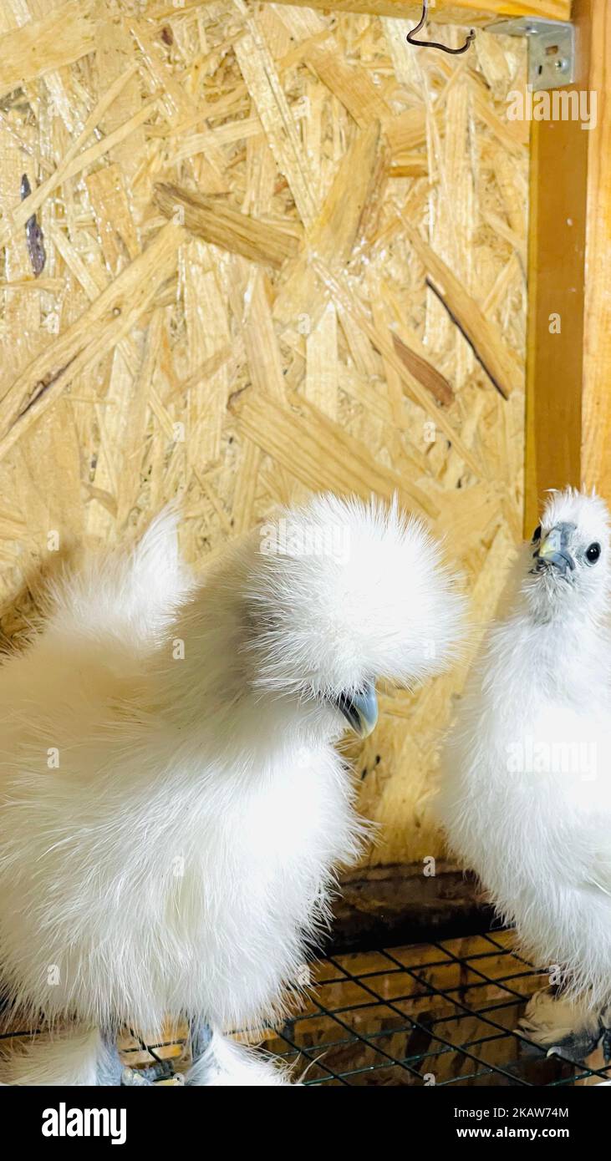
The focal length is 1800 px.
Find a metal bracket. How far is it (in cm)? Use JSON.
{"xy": [544, 49], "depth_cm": 97.1}
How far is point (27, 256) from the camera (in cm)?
86.9
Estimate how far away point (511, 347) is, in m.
1.001
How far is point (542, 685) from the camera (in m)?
0.839
